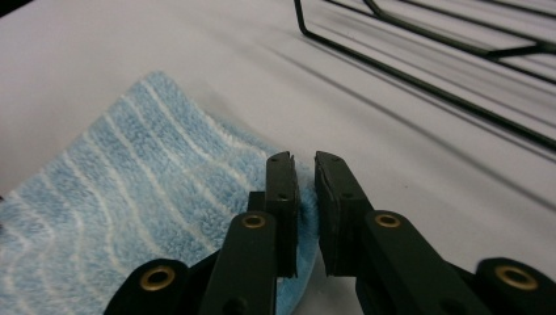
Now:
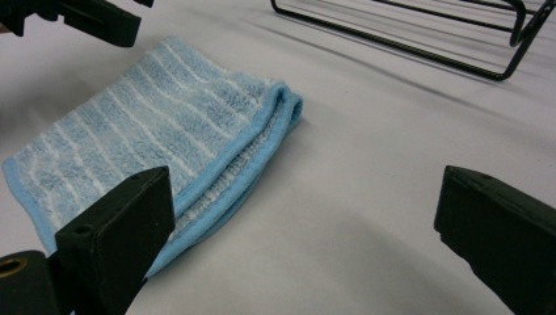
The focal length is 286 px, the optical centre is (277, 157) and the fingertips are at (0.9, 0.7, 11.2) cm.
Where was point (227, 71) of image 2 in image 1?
[234, 142]
